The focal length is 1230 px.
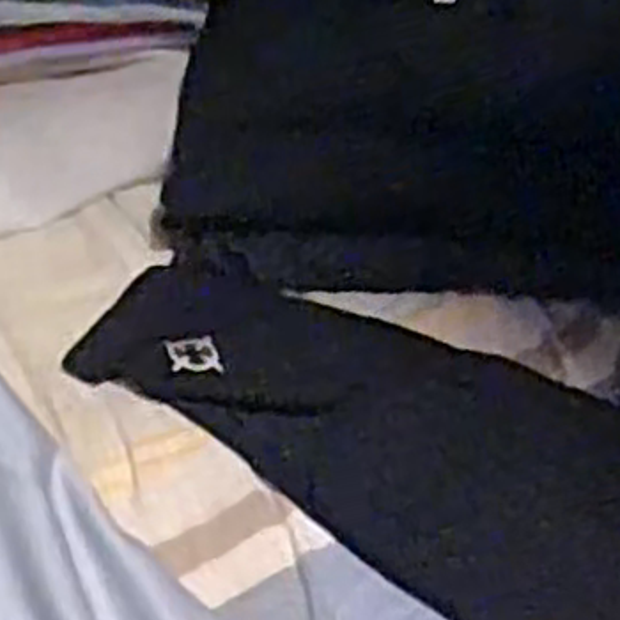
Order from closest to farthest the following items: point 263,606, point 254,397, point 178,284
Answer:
1. point 263,606
2. point 254,397
3. point 178,284

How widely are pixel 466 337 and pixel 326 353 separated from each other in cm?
7.7

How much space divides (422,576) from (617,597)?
3.36 inches

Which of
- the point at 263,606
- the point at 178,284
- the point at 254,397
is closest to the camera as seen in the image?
the point at 263,606

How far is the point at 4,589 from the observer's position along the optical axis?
505mm

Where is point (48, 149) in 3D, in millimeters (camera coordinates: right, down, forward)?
(-158, -97, 760)

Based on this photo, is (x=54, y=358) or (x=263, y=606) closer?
(x=263, y=606)

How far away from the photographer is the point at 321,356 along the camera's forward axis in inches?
25.02

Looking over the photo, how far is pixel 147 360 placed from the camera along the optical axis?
0.636m

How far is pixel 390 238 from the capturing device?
2.302 ft

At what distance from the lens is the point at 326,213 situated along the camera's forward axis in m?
0.711

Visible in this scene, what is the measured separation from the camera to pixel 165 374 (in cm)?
62.8

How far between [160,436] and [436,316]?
0.551 ft

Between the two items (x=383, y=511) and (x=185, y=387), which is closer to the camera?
(x=383, y=511)

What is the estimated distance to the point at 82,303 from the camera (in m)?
0.674

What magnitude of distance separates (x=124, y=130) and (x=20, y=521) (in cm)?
32.3

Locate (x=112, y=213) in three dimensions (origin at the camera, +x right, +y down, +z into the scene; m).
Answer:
(-0.119, -0.058, 0.750)

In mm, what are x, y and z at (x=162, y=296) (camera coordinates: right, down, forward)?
(-81, -7, 676)

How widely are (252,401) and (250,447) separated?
3.1 centimetres

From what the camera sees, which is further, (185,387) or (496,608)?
(185,387)

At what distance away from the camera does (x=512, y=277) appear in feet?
2.227

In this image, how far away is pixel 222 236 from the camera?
70.3 cm

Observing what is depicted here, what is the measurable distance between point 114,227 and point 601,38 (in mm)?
325
